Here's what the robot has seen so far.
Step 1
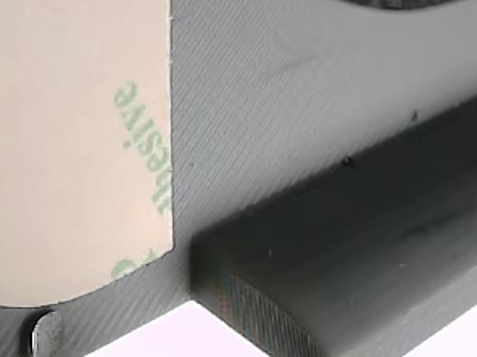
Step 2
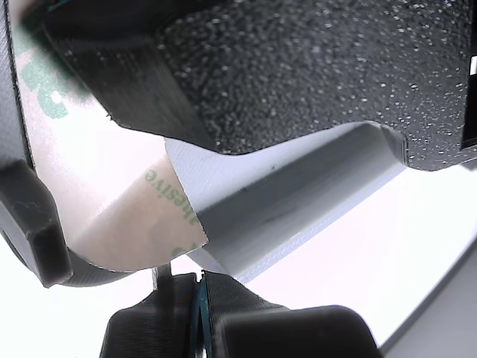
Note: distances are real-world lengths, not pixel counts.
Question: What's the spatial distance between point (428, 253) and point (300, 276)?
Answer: 29.8 cm.

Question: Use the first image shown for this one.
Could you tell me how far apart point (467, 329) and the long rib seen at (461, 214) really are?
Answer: 18.8 cm.

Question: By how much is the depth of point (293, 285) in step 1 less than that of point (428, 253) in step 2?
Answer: 45.4 cm.

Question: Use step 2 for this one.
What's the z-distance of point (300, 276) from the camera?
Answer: 32.6 cm.

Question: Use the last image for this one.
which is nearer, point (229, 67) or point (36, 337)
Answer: Point (229, 67).

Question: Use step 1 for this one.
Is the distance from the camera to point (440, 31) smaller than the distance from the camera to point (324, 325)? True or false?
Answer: False.

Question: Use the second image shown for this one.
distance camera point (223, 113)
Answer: 7.1 cm.

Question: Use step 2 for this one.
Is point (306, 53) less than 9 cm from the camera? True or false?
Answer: True.

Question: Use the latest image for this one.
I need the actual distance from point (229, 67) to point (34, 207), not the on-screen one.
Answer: 3.8 cm.

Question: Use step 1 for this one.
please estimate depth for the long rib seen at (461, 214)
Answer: 12.3 cm.

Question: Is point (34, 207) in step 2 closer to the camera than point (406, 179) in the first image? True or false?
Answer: True.

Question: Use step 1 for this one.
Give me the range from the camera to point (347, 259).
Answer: 11.5 cm.

